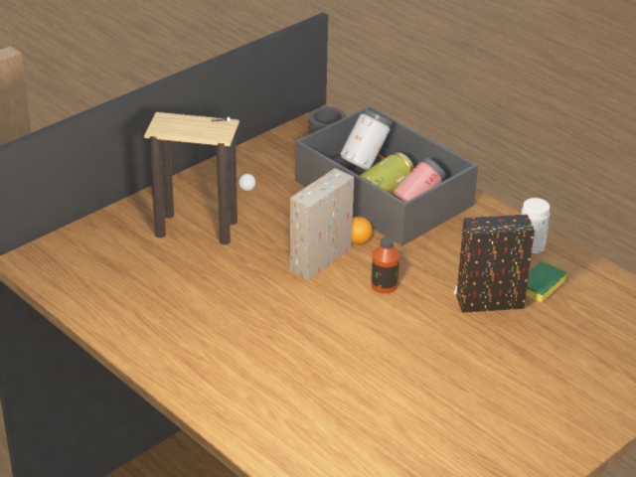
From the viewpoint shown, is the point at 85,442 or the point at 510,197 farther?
the point at 510,197

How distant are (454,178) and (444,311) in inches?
15.22

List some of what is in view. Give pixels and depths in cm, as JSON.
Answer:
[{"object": "bottle", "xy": [385, 266], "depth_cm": 307.8}]

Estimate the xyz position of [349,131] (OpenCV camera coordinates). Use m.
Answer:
(0.081, -0.278, 3.548)

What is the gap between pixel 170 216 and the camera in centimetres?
334.9

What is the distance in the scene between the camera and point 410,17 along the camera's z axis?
622.7 centimetres

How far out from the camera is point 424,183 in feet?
10.917

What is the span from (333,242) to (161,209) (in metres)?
0.418

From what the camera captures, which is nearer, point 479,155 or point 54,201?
point 54,201

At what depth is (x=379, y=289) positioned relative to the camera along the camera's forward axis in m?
3.121

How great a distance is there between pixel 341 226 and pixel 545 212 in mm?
477

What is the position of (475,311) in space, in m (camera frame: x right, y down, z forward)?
(0.354, 0.164, 3.074)

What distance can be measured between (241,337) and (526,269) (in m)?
0.645

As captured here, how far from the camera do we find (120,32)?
6.061 metres

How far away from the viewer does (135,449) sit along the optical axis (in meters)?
3.918

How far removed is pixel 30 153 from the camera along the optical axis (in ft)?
10.341

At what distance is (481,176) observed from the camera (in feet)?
16.944

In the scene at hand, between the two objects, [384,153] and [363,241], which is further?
[384,153]
